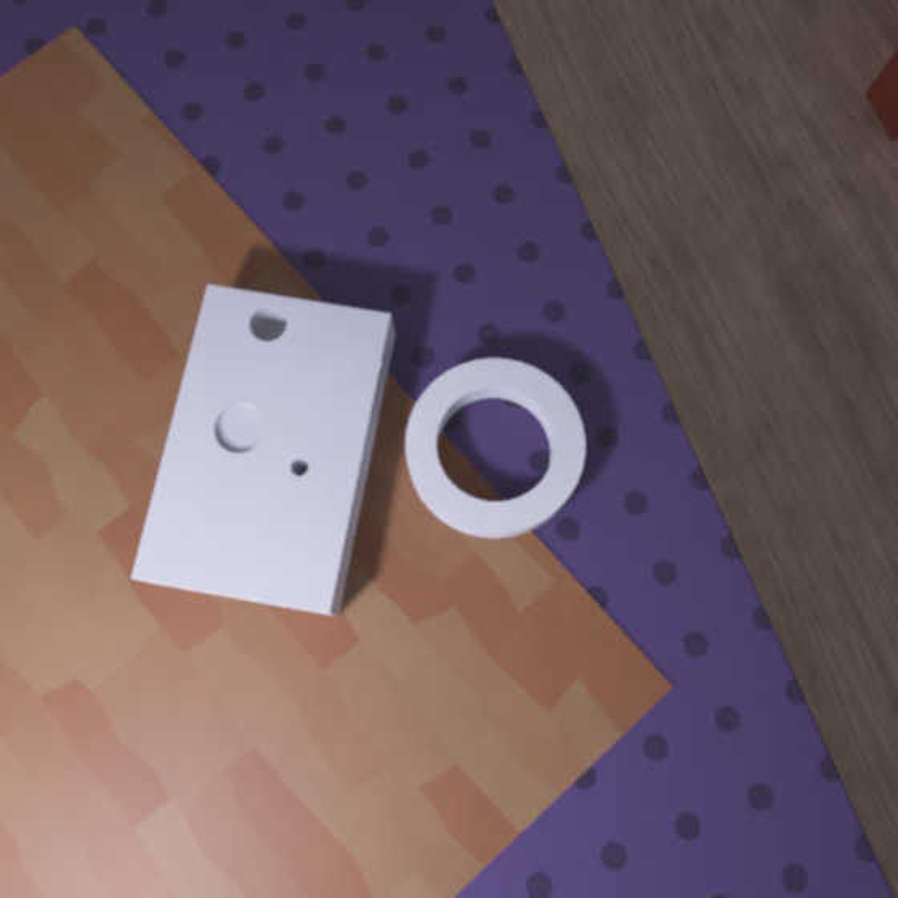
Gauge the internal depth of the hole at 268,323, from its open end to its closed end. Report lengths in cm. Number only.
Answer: 2.4
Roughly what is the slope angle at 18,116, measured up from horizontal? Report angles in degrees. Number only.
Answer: 0
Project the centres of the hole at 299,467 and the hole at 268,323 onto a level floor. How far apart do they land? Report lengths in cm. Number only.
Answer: 9.8
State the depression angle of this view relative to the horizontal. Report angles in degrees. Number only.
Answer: 76
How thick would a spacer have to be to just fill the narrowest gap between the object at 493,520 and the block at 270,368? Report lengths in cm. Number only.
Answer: 2.3
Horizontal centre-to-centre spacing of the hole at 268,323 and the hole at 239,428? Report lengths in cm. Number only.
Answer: 7.1
